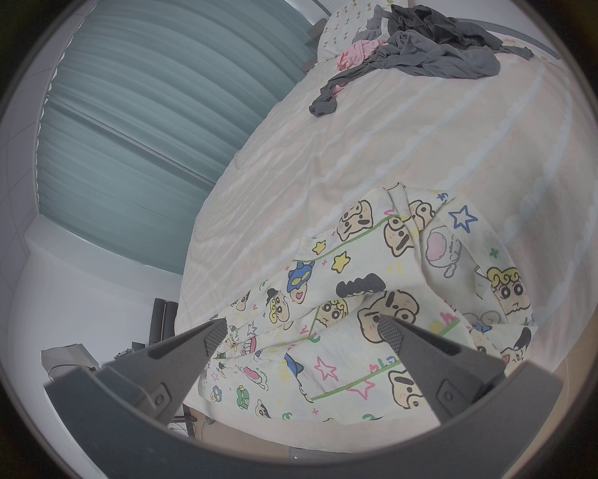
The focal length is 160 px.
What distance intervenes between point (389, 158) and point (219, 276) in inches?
19.87

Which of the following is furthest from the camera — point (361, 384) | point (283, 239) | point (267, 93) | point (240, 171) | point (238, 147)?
point (238, 147)

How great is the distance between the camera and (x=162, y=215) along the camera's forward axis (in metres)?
1.458

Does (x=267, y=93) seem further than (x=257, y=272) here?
Yes

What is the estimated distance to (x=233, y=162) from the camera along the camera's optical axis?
3.404 feet

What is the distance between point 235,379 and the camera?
8.81 inches

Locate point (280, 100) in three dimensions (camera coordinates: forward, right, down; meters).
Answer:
(1.100, -0.157, -1.181)

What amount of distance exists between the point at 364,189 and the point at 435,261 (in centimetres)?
12.7

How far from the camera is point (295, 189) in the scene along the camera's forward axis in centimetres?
31.7

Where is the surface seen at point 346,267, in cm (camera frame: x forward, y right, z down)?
(14.7, 4.5, 2.5)

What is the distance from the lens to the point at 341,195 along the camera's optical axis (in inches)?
9.00

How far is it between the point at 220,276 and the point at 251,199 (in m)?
0.247

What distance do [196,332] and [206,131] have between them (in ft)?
5.253

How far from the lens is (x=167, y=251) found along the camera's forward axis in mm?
1787

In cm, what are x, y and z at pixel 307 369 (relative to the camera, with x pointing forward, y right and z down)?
(12.9, 0.9, 12.4)

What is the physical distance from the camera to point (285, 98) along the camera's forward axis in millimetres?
829

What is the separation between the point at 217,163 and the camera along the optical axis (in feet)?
4.341

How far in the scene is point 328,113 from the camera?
1.139ft

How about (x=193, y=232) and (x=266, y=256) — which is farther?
(x=193, y=232)

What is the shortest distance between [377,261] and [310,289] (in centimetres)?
7.9

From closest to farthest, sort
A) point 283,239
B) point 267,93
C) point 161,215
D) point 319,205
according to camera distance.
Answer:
point 319,205, point 283,239, point 267,93, point 161,215

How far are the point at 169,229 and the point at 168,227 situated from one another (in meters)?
0.030

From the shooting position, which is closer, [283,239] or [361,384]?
[361,384]
